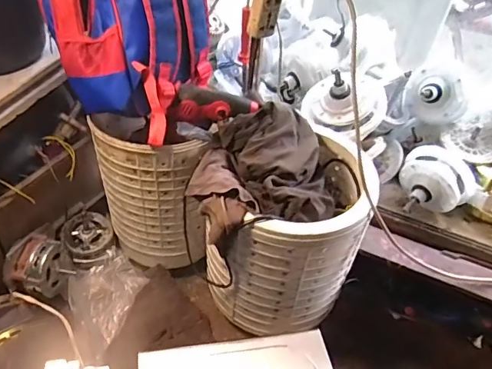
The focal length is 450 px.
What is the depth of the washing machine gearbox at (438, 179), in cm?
91.5
